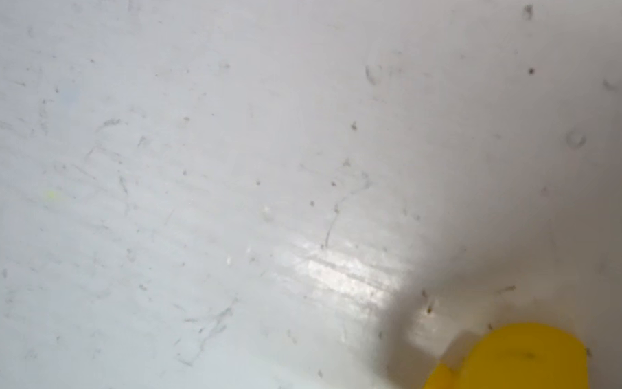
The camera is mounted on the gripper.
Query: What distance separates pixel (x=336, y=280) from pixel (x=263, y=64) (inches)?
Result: 1.9 in.
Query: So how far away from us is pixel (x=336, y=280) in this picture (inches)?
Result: 4.5 in.
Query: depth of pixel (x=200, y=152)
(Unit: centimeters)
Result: 12.4 cm.
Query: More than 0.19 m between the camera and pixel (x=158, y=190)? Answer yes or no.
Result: No.
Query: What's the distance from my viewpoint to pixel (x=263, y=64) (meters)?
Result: 0.109 m.
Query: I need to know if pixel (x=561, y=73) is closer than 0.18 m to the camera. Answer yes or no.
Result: Yes.
